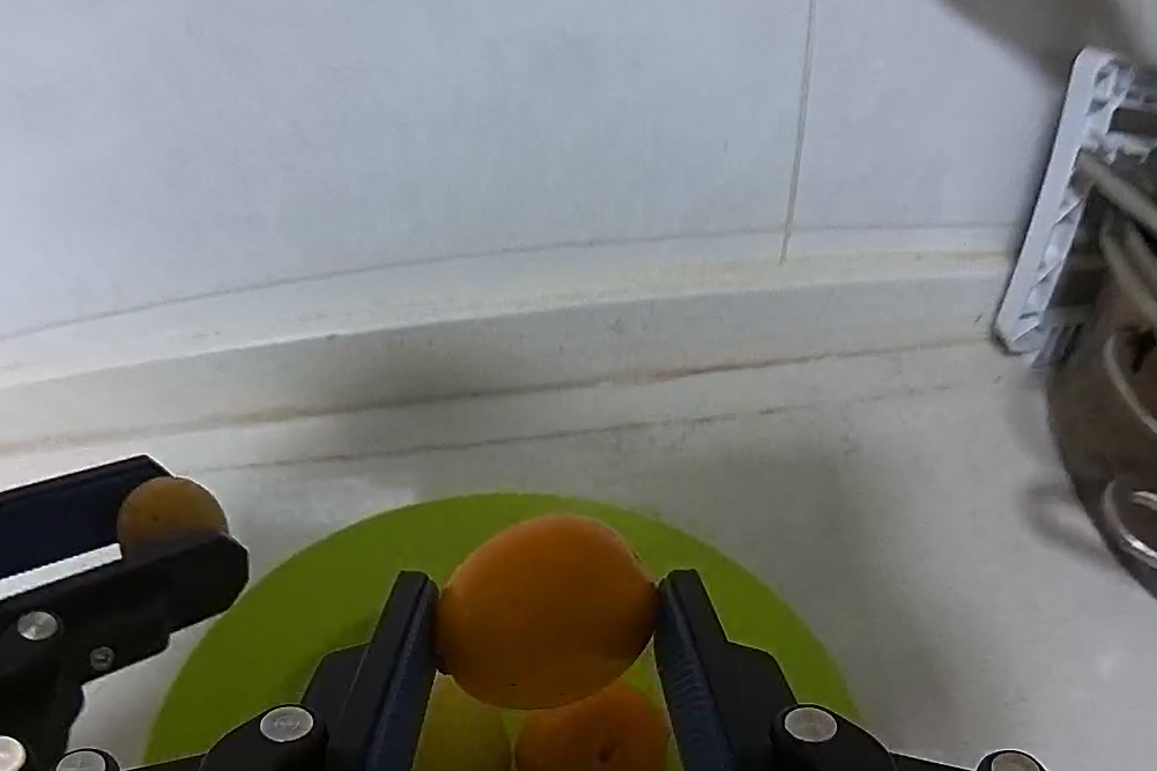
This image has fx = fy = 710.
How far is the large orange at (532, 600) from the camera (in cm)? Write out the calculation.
True size ≈ 3.0 cm
Endpoints: (491, 539), (592, 691)
Size in the image = √((592 − 491)² + (691 − 539)²) = 182 px
Distance from the camera = focal length × true size / size in the image = 710 × 3.0 / 182 = 11.7 cm
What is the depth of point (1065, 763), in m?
0.17
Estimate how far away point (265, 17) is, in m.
0.21
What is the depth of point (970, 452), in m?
0.28
